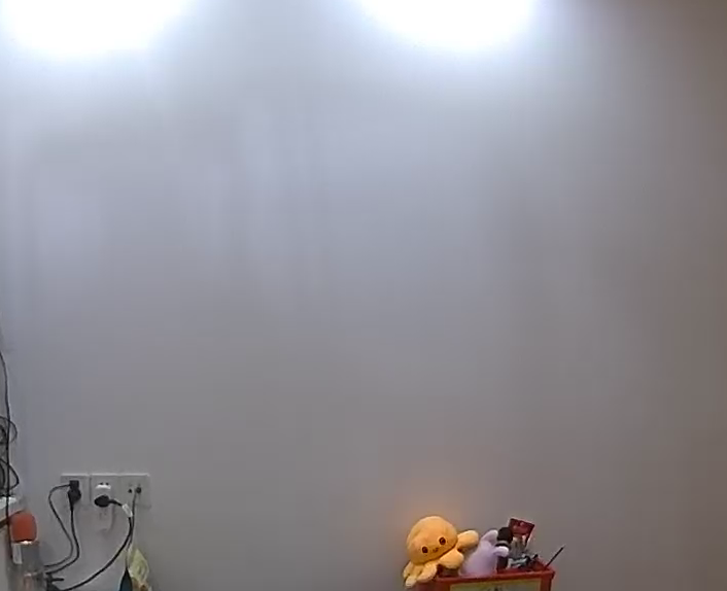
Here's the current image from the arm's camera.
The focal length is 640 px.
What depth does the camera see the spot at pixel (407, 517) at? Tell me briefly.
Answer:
Looks like 1.59 m.
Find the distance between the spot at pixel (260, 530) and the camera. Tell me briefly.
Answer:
Maybe 1.52 m.
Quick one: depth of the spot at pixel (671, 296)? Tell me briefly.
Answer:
Close to 1.82 m.
